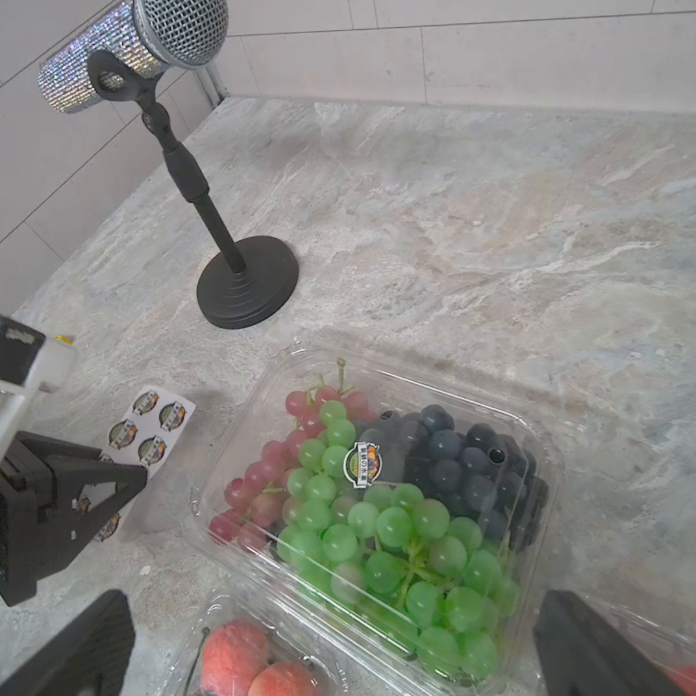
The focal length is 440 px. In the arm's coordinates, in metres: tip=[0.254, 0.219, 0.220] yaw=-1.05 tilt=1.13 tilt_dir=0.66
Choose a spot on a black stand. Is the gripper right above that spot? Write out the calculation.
Black stand: pixel (250, 276)
Where the gripper would land: (420, 668)
Error right in the image: about -0.145 m
Error up in the image: about 0.325 m
Image right, in the arm's axes = (cos(yaw), sin(yaw)) = (cos(-1.05), sin(-1.05)) = (0.498, -0.867)
Image up, in the arm's axes = (-sin(yaw), cos(yaw)) = (0.867, 0.498)
Move = error right * image right + error up * image up = -0.145 * (0.498, -0.867) + 0.325 * (0.867, 0.498) = (0.210, 0.288) m
New position = tip + move = (0.254, 0.219) + (0.210, 0.288) = (0.464, 0.507) m
Length of the move = sqrt(0.210^2 + 0.288^2) = 0.356 m
Lined up (within 0.02 m)? 0.356 >= 0.02, so no
